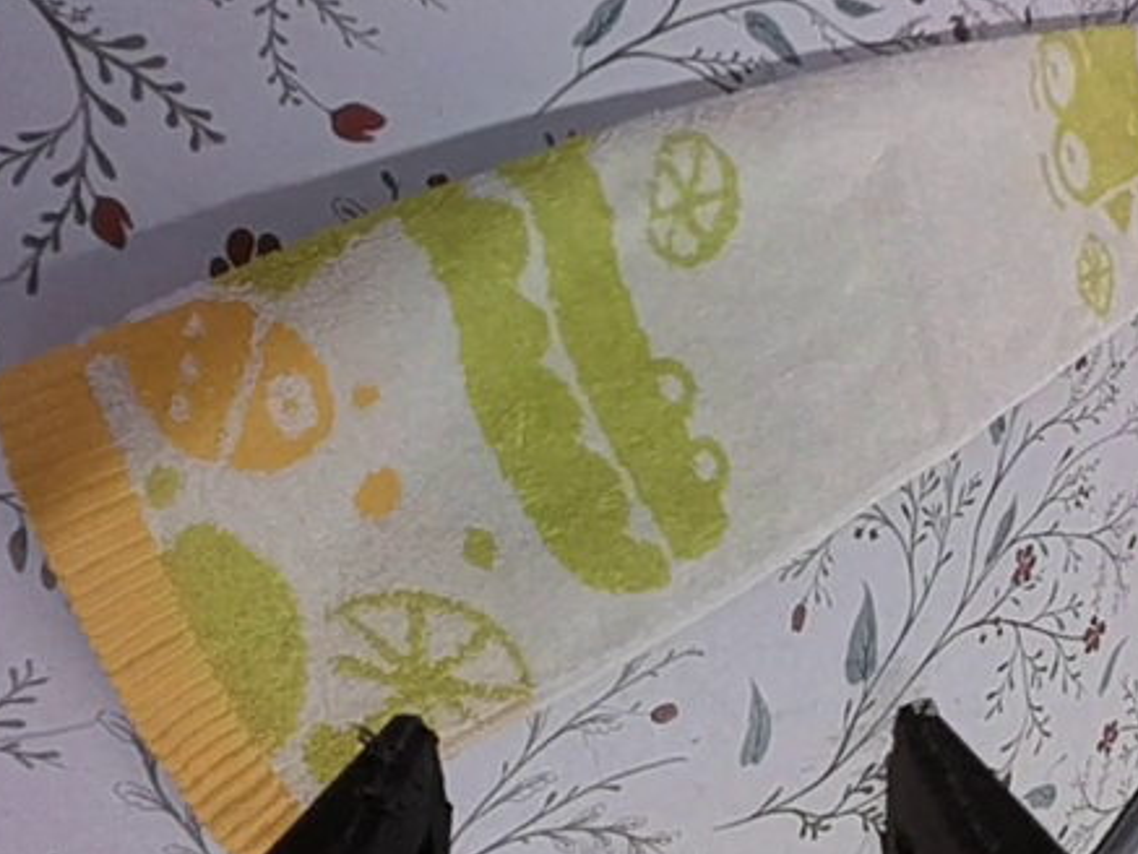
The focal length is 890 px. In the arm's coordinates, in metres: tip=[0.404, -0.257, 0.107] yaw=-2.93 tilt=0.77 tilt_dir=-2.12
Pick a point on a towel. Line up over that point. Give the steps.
Towel: pixel (425, 464)
Where the gripper would land: (411, 594)
Gap right in the image ≈ 0.004 m
Gap up in the image ≈ 0.027 m
Image right, in the arm's axes = (cos(yaw), sin(yaw)) = (cos(-2.93), sin(-2.93)) = (-0.978, -0.210)
Image up, in the arm's axes = (-sin(yaw), cos(yaw)) = (0.210, -0.978)
Move = gap right · image right + gap up · image up = 0.004 · (-0.978, -0.210) + 0.027 · (0.210, -0.978) = (0.002, -0.027) m
Target = tip + move = (0.404, -0.257) + (0.002, -0.027) = (0.406, -0.284) m
Distance to move = √(0.002² + (-0.027)²) = 0.027 m
Lined up already (within 0.02 m)? 0.027 ≥ 0.02, so no
